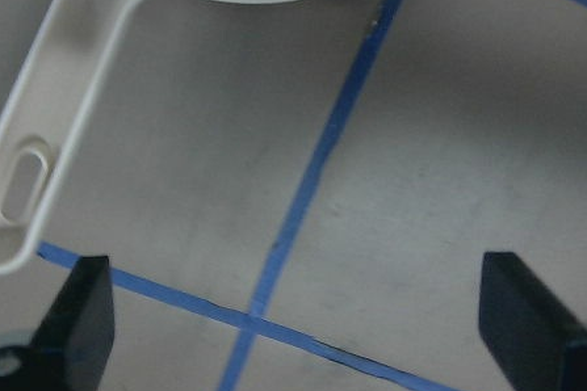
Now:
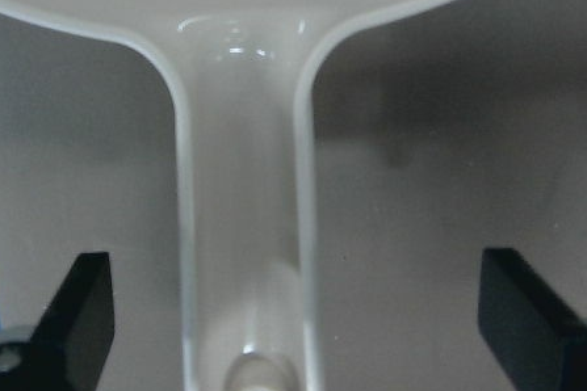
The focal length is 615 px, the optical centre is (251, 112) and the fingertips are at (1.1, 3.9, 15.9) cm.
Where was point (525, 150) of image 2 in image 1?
[253, 126]
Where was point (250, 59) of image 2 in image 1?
out of view
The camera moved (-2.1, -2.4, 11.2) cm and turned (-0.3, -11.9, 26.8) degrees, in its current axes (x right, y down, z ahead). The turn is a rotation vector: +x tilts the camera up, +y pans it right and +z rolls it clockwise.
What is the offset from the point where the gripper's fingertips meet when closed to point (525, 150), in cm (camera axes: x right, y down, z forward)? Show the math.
Same point in image 1: (253, 126)
Lens distortion: small
With the camera's turn undone = (253, 126) rotated by (0.3, 11.9, -26.8) degrees = (384, 91)
Shift in x = 384 − 525 = -141 px
Pixels from centre = 384 − 251 = 133 px
Depth = (focal length × move right − pixels from centre × move ahead) / shift = (615 × (-2.1) − 133 × 11.2) / (-141) = (-1291.5 − 1489.6) / (-141) = -2781.1 / (-141) = 19.7 cm
Right of the camera = (x − centre x) × depth / focal length = (525 − 251) × 19.7 / 615 = 8.8 cm
Down from the camera = (y − centre y) × depth / focal length = (150 − 112) × 19.7 / 615 = 1.2 cm
From the fingertips = (right, down, depth) − fingertips = (8.8, 1.2, 19.7) − (1.1, 3.9, 15.9) = (7.7, -2.7, 3.8) cm
Between the fingers? no
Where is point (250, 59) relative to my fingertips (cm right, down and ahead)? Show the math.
Same point in image 1: out of view, so can't triangulate
Depth by eye ≈ 17.0 cm
Right of the camera = (x − centre x) × depth / focal length = (250 − 251) × 17.0 / 615 = 0.0 cm
Down from the camera = (y − centre y) × depth / focal length = (59 − 112) × 17.0 / 615 = -1.5 cm
From the fingertips = (right, down, depth) − fingertips = (0.0, -1.5, 17.0) − (1.1, 3.9, 15.9) = (-1.1, -5.4, 1.1) cm
Between the fingers? no
